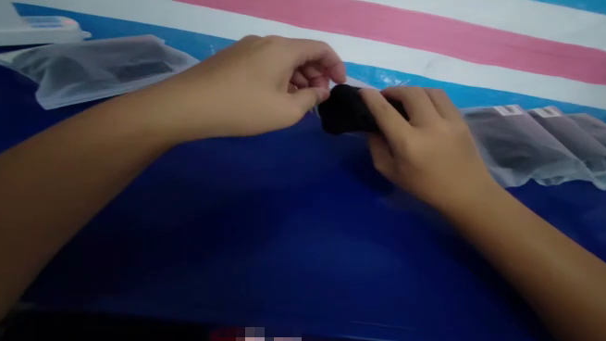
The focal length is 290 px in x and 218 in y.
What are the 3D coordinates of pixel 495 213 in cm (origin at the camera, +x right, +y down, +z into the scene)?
(14.1, 4.1, 20.9)

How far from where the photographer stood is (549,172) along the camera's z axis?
310 mm

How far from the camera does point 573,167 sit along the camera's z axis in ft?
0.989

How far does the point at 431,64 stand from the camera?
0.418 metres

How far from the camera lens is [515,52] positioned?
36.9 cm

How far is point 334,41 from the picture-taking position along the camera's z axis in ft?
1.337

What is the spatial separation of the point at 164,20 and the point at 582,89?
0.674m

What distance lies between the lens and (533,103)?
0.444 metres

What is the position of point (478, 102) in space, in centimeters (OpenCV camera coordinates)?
(31.6, -15.8, 46.4)

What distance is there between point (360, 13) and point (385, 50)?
8.2 centimetres

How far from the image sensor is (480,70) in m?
0.411

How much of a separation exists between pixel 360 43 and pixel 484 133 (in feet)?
0.846

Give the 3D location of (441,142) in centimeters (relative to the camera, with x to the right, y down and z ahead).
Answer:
(10.3, -2.6, 20.2)

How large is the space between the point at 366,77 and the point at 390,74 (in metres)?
0.042

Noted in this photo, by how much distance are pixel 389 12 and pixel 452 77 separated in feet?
0.576

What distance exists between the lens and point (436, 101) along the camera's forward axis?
20.6 cm

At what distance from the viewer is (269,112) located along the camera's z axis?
0.574ft

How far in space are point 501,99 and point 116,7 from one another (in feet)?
2.074
